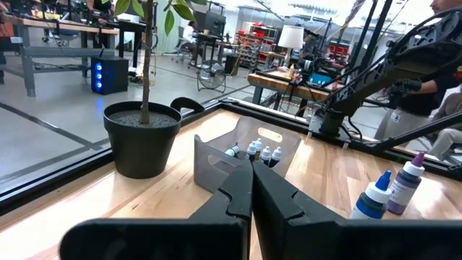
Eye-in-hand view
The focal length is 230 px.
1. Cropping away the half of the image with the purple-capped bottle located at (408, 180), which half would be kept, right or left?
Left
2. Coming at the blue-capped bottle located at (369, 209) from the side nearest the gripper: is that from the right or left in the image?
Left
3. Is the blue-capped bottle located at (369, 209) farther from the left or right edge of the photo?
Left
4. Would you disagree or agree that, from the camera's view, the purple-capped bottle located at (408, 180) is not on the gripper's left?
Agree
